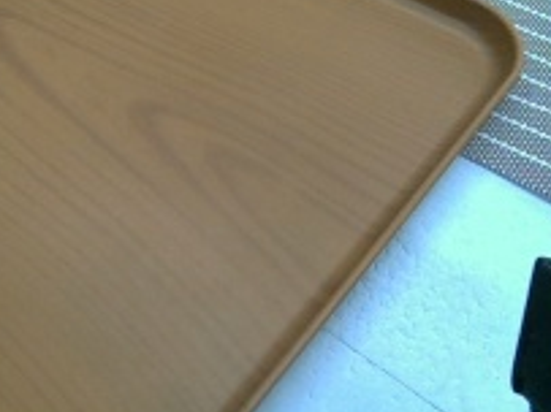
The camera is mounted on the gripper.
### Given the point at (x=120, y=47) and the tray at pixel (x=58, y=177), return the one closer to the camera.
tray at pixel (x=58, y=177)

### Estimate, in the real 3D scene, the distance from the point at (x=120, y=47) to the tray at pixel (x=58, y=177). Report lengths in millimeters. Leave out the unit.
71

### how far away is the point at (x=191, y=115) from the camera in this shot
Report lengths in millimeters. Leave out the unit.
237

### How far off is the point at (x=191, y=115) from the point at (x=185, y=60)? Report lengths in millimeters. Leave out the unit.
30

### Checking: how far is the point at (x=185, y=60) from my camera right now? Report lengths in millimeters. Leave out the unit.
253

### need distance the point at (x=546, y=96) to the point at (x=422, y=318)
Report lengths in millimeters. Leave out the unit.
113

